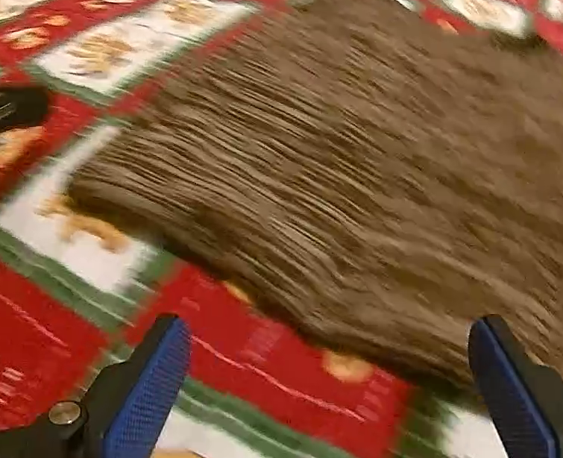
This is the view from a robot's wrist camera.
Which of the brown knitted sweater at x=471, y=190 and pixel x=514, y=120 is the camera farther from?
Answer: Pixel x=514, y=120 is the farther one.
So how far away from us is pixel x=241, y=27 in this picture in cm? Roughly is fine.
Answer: About 29 cm.
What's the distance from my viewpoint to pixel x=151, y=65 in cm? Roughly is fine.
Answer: 26 cm.
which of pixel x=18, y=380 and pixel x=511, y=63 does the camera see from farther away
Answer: I think pixel x=511, y=63.
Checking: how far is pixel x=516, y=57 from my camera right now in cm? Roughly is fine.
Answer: Looks like 28 cm.
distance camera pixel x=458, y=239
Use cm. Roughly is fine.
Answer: About 17 cm from the camera.
